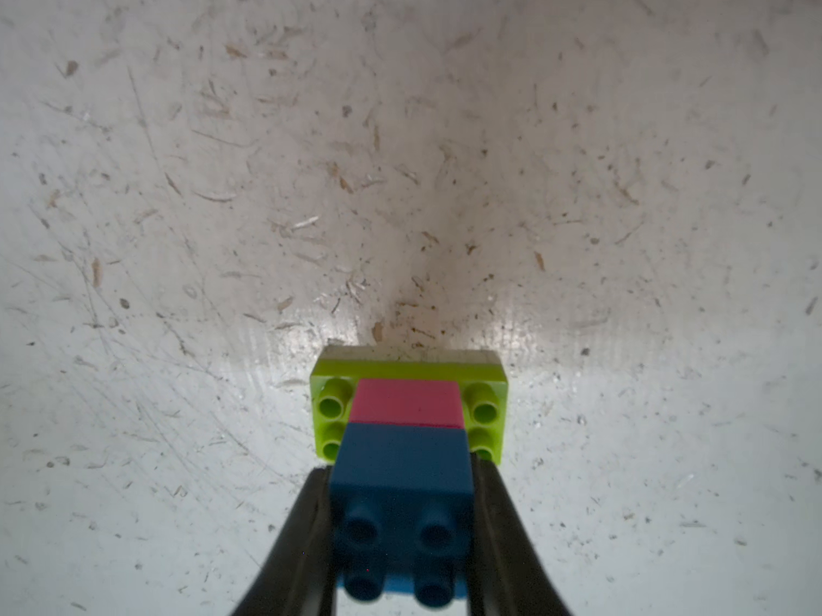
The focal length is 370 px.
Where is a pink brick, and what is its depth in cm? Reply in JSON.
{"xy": [388, 401], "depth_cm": 9.7}
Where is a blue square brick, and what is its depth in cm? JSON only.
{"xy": [399, 481], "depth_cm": 7.5}
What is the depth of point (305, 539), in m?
0.071
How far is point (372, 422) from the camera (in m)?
0.090
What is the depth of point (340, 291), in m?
0.121
